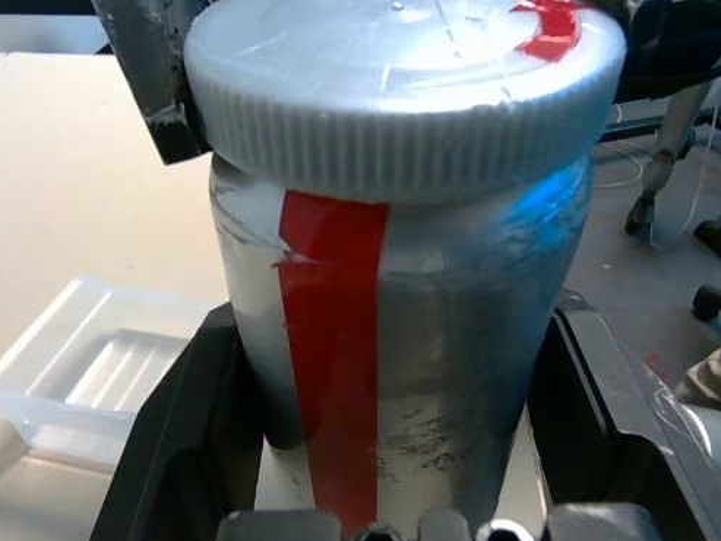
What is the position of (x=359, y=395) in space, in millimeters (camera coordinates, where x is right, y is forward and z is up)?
(0, 88, -19)

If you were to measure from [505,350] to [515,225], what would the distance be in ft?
0.075

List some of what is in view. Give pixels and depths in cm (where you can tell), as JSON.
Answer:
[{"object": "box", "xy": [97, 377]}, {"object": "red strip", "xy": [331, 356], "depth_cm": 8.3}]

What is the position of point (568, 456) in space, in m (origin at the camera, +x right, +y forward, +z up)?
(0.035, 0.096, -0.031)

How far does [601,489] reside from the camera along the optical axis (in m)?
0.090

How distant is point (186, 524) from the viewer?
0.086m

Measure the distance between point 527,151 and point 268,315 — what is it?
1.67 inches

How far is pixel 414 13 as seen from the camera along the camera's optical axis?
7.8cm

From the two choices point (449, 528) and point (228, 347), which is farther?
point (228, 347)

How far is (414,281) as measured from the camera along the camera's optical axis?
72mm

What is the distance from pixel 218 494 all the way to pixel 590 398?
0.198 ft

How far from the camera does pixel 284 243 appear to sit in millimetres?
74

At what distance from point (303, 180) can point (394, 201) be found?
11 mm

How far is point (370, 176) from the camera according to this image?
65mm

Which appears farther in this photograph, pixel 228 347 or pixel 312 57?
pixel 228 347

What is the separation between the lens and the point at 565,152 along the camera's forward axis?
0.227 feet

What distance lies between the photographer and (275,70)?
0.222 feet
